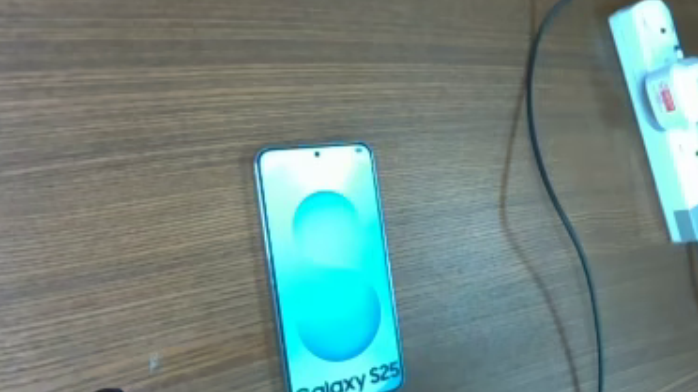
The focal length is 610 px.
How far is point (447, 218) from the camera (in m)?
0.392
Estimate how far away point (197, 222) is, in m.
0.307
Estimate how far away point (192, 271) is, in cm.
30.3
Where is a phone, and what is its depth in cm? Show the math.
Pixel: (318, 182)
Edge pixels: (272, 285), (389, 269)
Size in pixels = sqrt((389 - 272)**2 + (285 - 269)**2) = 118 px
Real size ~ 6.8 cm
Distance = focal length * real size / size in pixels = 610 * 6.8 / 118 = 35.2 cm
